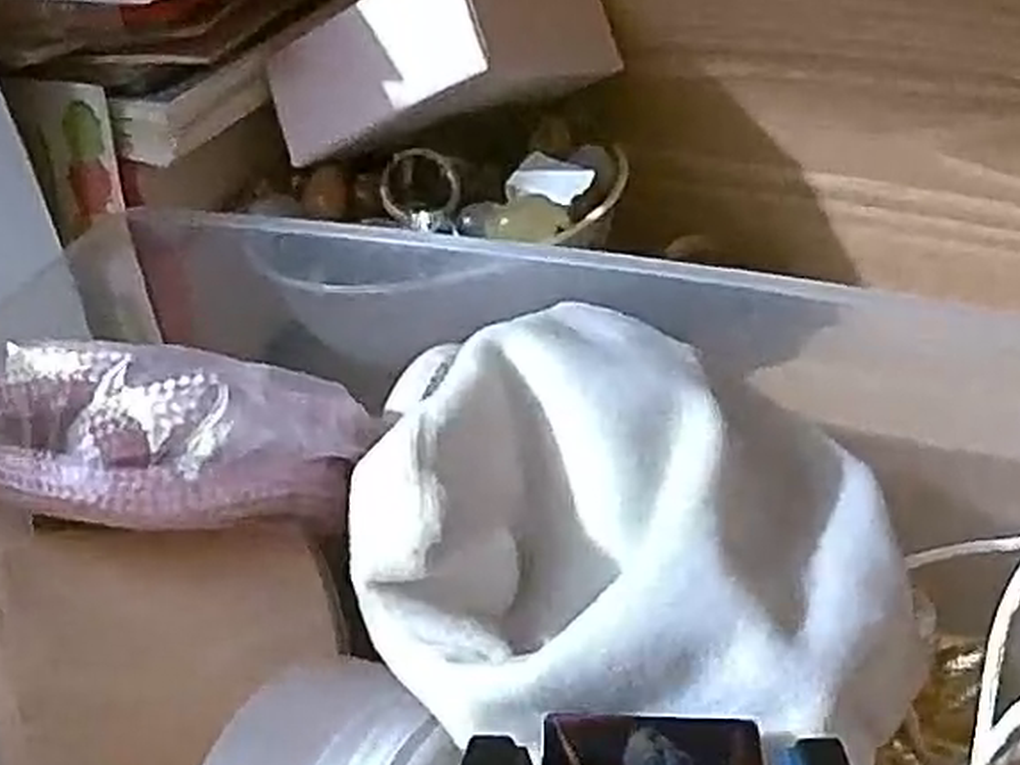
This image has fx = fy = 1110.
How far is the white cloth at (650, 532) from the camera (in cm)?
15.5
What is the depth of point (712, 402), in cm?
16.4
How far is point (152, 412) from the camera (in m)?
0.16
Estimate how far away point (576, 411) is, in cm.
15.8
